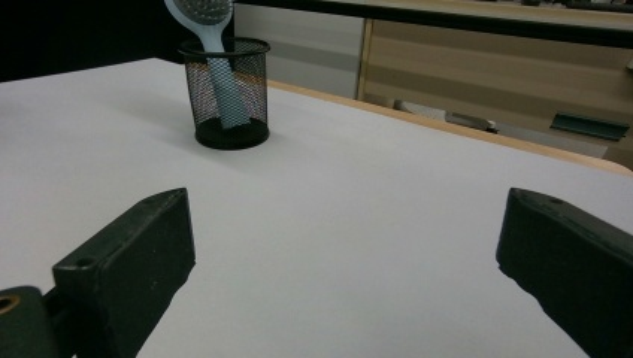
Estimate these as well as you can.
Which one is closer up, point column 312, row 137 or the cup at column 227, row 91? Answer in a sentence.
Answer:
The nearer to the camera, of point column 312, row 137 and the cup at column 227, row 91, is the cup at column 227, row 91.
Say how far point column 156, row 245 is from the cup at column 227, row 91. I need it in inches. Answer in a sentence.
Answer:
The straight-line distance between point column 156, row 245 and the cup at column 227, row 91 is 10.4 in.
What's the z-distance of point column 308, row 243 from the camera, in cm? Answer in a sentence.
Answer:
Relative to the camera, point column 308, row 243 sits at a depth of 22.7 cm.
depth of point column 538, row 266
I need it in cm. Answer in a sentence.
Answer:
The range from the camera to point column 538, row 266 is 8.2 cm.
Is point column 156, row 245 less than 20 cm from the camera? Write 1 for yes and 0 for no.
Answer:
1
